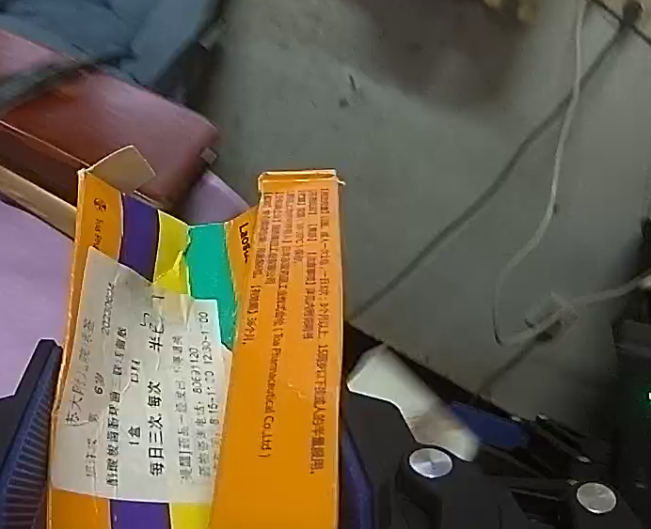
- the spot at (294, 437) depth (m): 0.09
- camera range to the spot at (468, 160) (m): 1.05
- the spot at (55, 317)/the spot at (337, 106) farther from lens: spot at (337, 106)
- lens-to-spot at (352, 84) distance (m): 1.02
